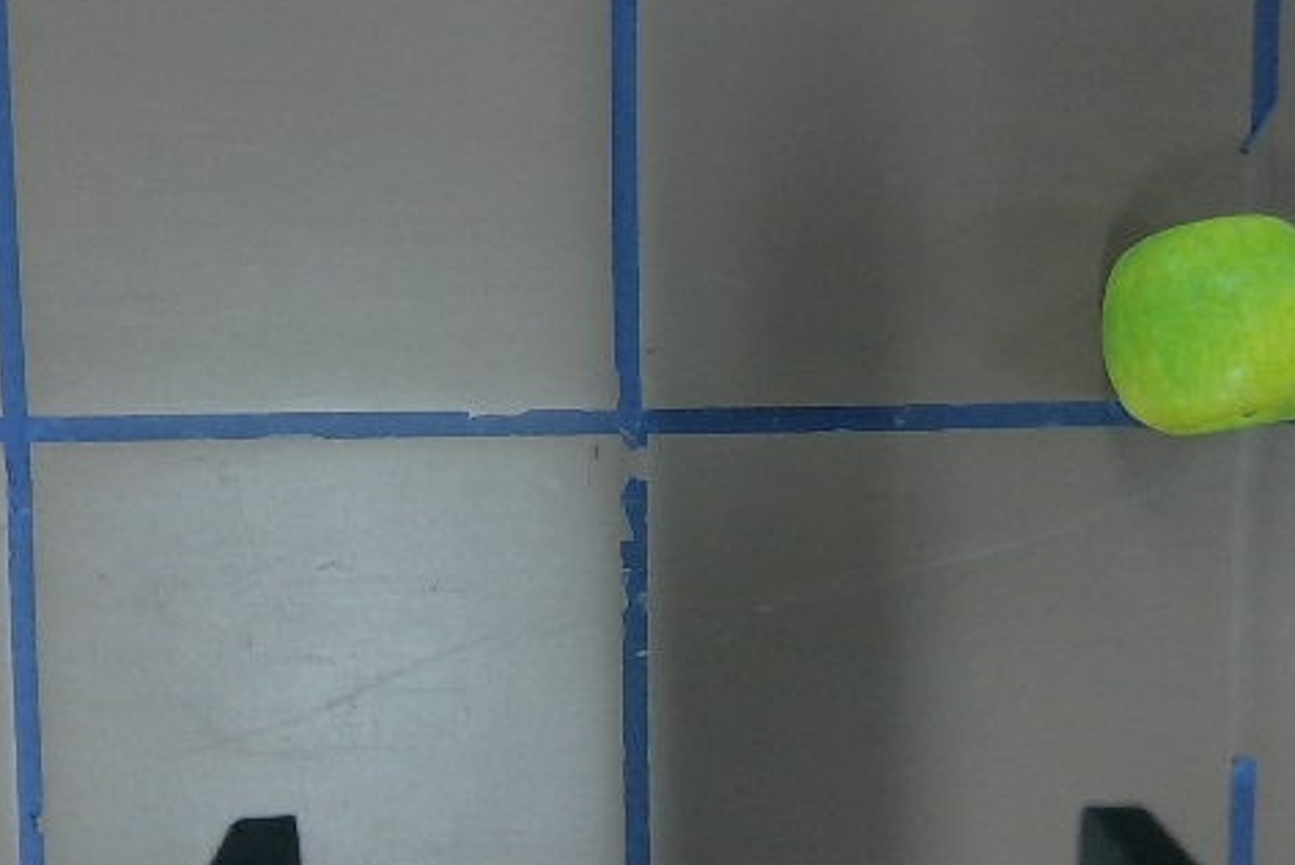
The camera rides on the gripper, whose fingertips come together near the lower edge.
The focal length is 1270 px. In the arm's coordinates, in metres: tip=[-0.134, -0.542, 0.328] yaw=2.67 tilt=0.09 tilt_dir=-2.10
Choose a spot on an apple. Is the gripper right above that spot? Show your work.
Apple: pixel (1230, 314)
Where the gripper would land: (619, 504)
Gap right in the image ≈ 0.204 m
Gap up in the image ≈ 0.069 m
Image right, in the arm's axes = (cos(yaw), sin(yaw)) = (cos(2.67), sin(2.67)) = (-0.891, 0.454)
Image up, in the arm's axes = (-sin(yaw), cos(yaw)) = (-0.454, -0.891)
Move = gap right × image right + gap up × image up = 0.204 × (-0.891, 0.454) + 0.069 × (-0.454, -0.891) = (-0.213, 0.031) m
Target = tip + move = (-0.134, -0.542) + (-0.213, 0.031) = (-0.347, -0.511) m
Distance to move = √((-0.213)² + 0.031²) = 0.215 m
Lined up (within 0.02 m)? 0.215 ≥ 0.02, so no
